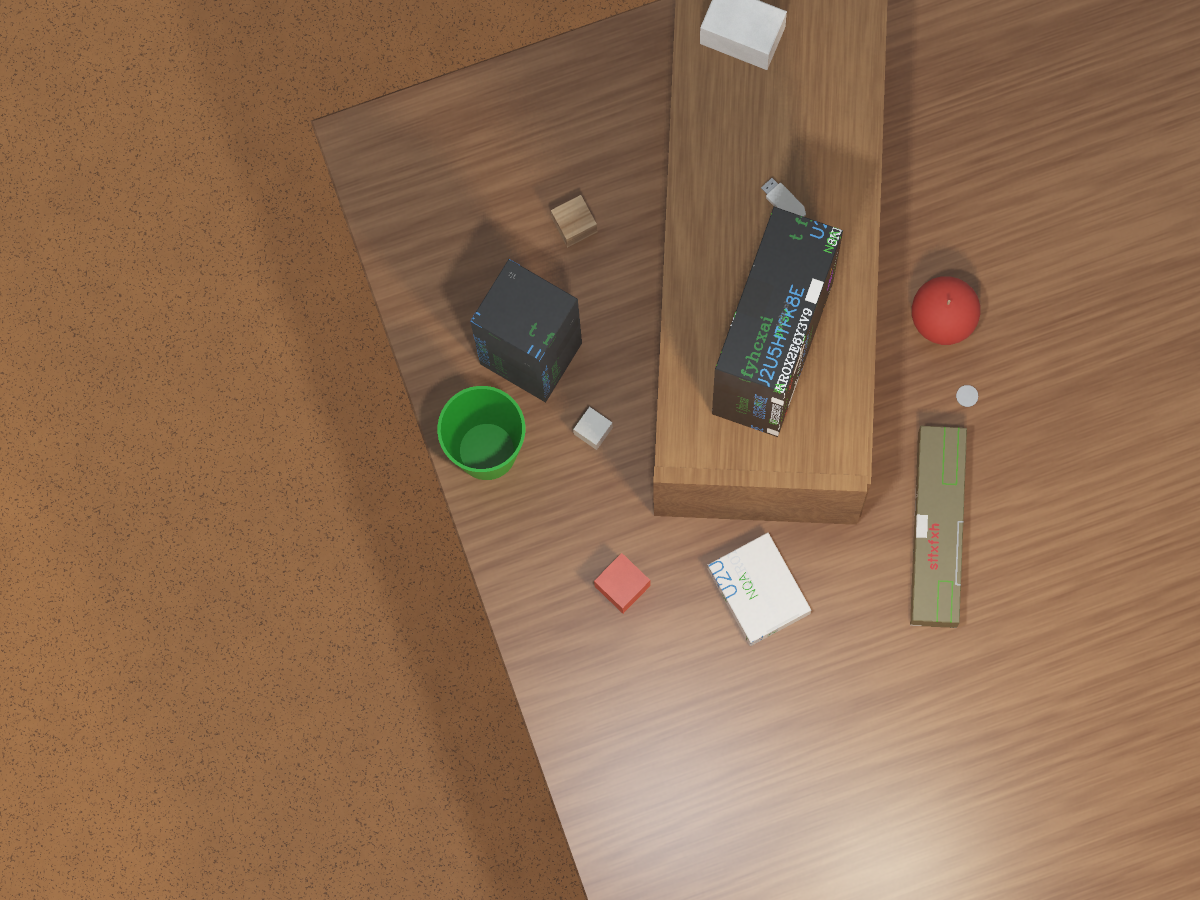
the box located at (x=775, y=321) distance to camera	11 feet
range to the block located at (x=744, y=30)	11 feet
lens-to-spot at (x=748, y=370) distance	11 feet
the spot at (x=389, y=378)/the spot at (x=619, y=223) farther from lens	the spot at (x=389, y=378)
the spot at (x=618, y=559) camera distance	12 feet
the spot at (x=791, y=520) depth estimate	12 feet
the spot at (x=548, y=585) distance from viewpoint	12 feet
